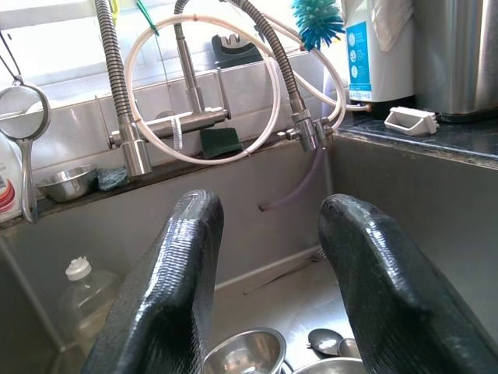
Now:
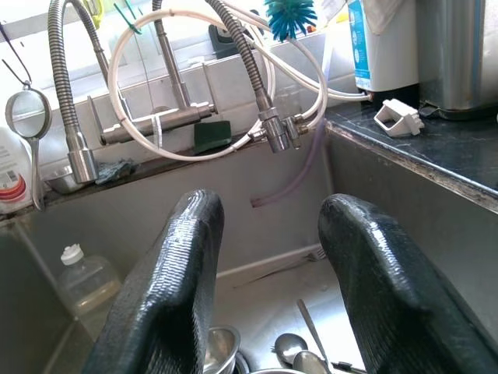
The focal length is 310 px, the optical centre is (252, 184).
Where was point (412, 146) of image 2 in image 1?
[439, 141]
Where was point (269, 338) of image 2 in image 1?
[299, 336]
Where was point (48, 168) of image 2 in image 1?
[39, 174]
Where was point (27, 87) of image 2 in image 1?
[19, 83]
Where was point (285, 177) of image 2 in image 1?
[291, 181]
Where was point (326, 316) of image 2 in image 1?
hidden
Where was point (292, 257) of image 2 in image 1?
[296, 260]
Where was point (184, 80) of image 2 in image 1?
[199, 85]
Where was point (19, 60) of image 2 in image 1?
[9, 53]
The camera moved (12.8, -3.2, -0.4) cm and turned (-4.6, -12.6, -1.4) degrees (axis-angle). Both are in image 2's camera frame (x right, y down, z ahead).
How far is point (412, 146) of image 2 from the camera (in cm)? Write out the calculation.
Same point in image 1: (439, 141)
Lens distortion: small
Without the rotation = (439, 141) rotated by (4.6, 12.6, 1.4) degrees = (554, 111)
Disparity in x = 554 - 412 = 142 px
Pixels from centre = 554 - 252 = 302 px
Depth = (focal length * move right - pixels from centre * move ahead) / disparity = (310 * 12.8 - 302 * (-0.4)) / 142 = (3968 - (-120.8)) / 142 = 4088.8 / 142 = 28.8 cm
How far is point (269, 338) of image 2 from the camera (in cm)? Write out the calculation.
Same point in image 1: (299, 336)
Lens distortion: small
Without the rotation = (299, 336) rotated by (4.6, 12.6, 1.4) degrees = (366, 316)
Disparity in x = 366 - 269 = 97 px
Pixels from centre = 366 - 252 = 114 px
Depth = (focal length * move right - pixels from centre * move ahead) / disparity = (310 * 12.8 - 114 * (-0.4)) / 97 = (3968 - (-45.6)) / 97 = 4013.6 / 97 = 41.4 cm
